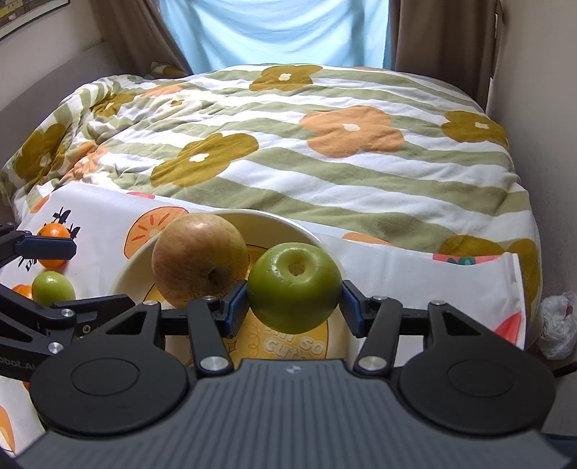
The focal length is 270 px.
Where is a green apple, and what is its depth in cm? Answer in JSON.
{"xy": [294, 287], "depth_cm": 11.5}
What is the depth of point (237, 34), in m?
1.230
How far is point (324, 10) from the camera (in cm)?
104.3
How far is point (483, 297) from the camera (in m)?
0.174
